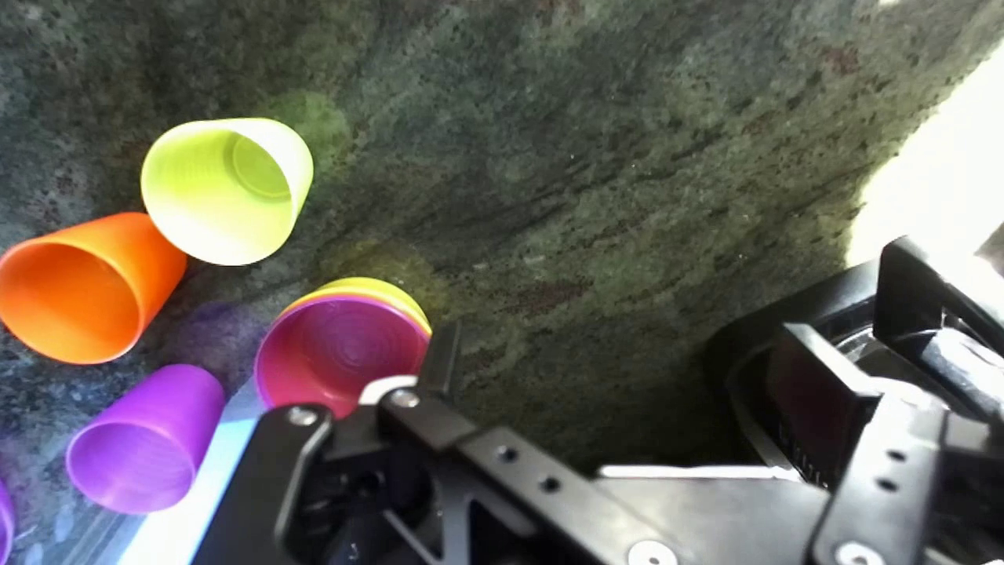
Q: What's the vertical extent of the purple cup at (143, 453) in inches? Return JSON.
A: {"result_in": 3.4}
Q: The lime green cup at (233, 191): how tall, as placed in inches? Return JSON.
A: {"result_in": 3.2}
